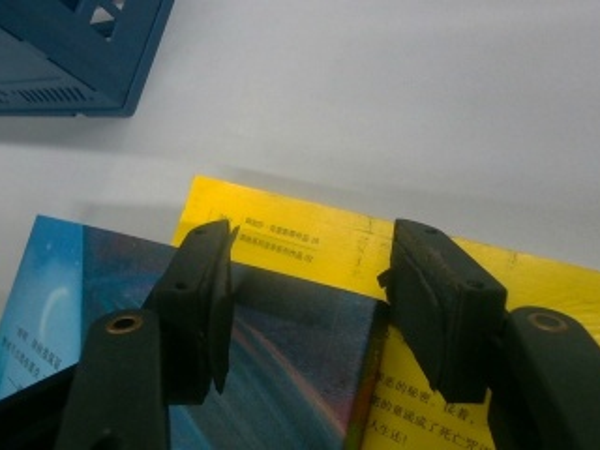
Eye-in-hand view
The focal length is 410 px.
Q: Tell me the distance from the viewpoint to the yellow cover at 300,244. Report lengths in inches.
A: 4.8
Q: Tell me the distance from the viewpoint to the spot at 327,263. Report lengths in inches.
A: 4.6
Q: Tell me the distance from the viewpoint to the spot at 177,314. Report lengths in inches.
A: 2.6
Q: Tell me the distance from the viewpoint to the spot at 306,57. Report lengths in inches.
A: 6.5
Q: Tell me the distance from the viewpoint to the spot at 154,154. Report lengths in inches.
A: 7.4
Q: Tell me the distance from the viewpoint to the spot at 90,60. Report lengths in inches.
A: 7.0
Q: So how far away from us is the spot at 70,89 in this picture (inches)?
A: 7.5
